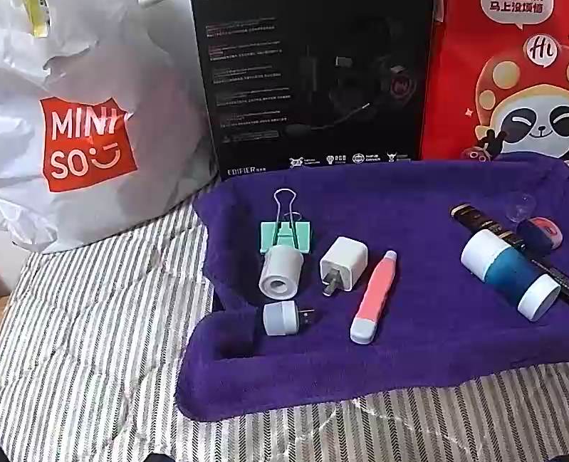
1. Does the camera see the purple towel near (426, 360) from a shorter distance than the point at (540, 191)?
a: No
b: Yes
b
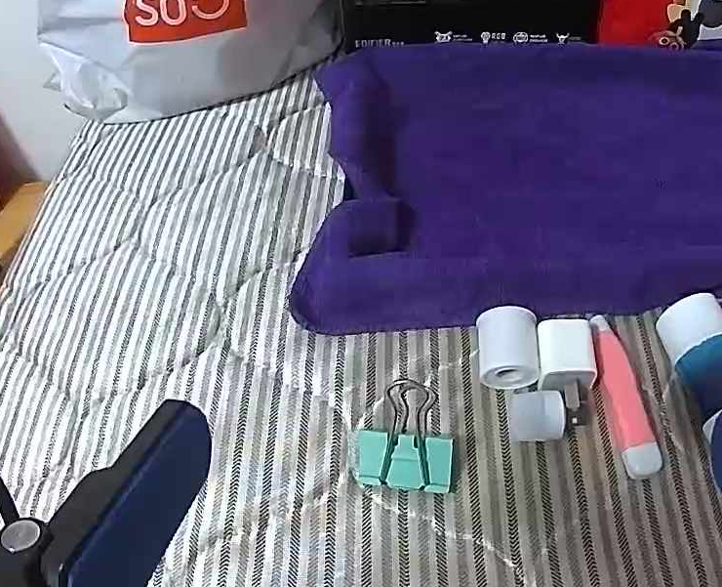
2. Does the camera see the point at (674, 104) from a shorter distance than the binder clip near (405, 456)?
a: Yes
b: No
b
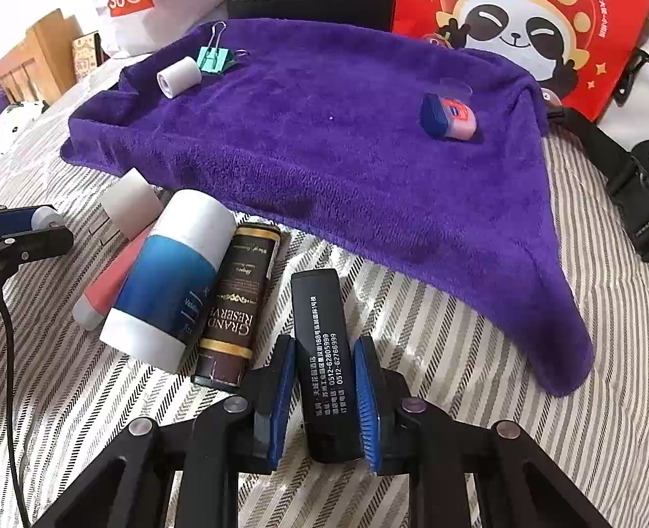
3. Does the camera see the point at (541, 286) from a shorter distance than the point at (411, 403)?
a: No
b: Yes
a
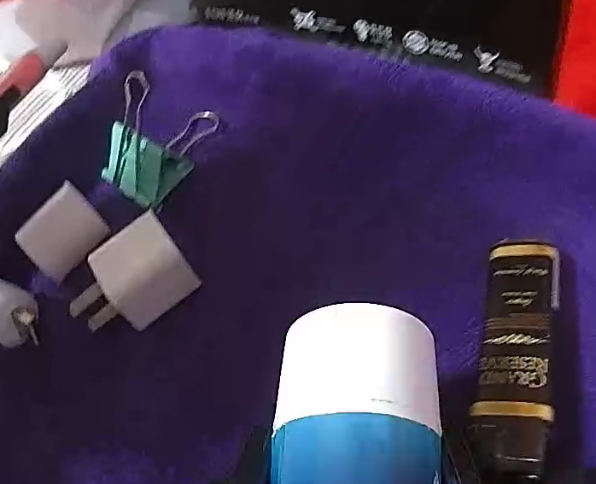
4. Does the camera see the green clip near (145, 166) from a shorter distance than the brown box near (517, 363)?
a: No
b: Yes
a
